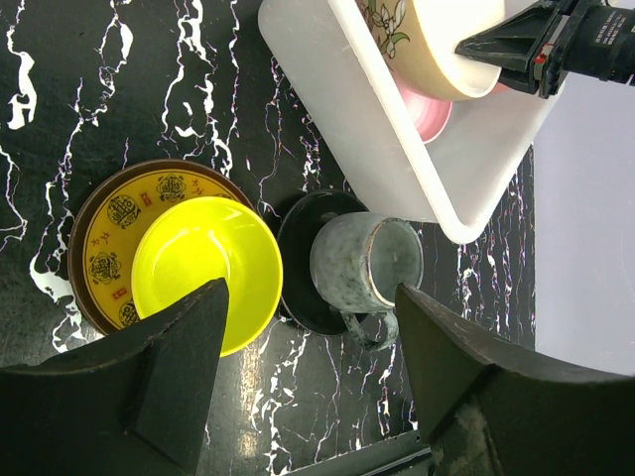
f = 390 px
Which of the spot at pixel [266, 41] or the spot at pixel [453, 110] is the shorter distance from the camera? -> The spot at pixel [266, 41].
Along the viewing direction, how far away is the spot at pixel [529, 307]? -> 0.733 m.
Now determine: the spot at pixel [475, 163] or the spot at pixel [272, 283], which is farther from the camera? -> The spot at pixel [475, 163].
